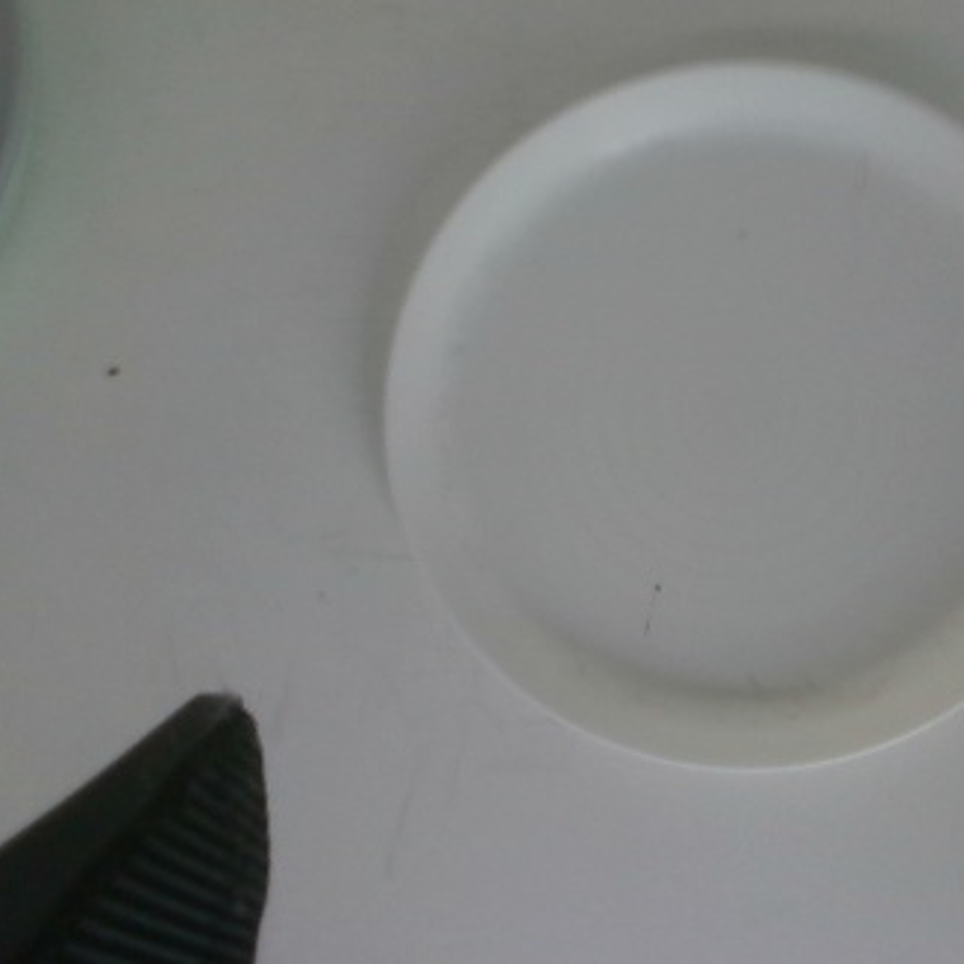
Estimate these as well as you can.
Tell me if the tool tip is pointed at the white bowl at (x=747, y=451) with no more than 0.05 meters of miss.
Answer:
Nope
Would a 0.18 meters advance of the TCP along its approach vector fall short of the white bowl at (x=747, y=451)?
Answer:
Yep
